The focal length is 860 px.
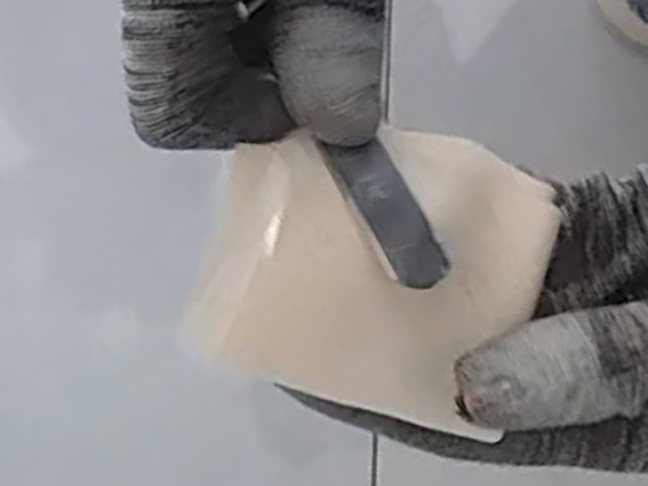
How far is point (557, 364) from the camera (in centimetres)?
16.6

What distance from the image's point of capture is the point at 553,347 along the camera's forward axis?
168 mm

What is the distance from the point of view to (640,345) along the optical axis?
16.4cm

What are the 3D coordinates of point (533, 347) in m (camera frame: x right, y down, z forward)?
(0.040, 0.020, 0.169)

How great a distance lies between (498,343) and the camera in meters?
0.17

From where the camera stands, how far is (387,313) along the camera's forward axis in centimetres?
17.7

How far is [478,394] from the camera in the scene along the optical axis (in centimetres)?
16.9

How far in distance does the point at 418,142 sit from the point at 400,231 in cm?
2.6

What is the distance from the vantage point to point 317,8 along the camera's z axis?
0.588 feet

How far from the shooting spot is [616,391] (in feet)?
0.54

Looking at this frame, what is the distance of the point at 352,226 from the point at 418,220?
0.046ft

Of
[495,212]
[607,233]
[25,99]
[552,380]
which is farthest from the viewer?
[25,99]

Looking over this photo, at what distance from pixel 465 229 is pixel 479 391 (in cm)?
3.6

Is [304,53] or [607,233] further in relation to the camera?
[607,233]

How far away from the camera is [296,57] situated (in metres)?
0.18

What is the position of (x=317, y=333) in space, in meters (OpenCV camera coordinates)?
(-0.001, 0.018, 0.173)

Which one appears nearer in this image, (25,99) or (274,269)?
(274,269)

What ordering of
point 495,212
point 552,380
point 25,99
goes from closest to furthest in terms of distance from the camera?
1. point 552,380
2. point 495,212
3. point 25,99

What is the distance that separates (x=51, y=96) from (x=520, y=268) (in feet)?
1.18

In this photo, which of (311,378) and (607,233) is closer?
(311,378)

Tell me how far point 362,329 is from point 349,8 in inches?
2.63

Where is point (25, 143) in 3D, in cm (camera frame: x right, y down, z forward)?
(-16.6, -5.5, 47.4)

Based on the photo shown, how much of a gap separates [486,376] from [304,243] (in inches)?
1.74
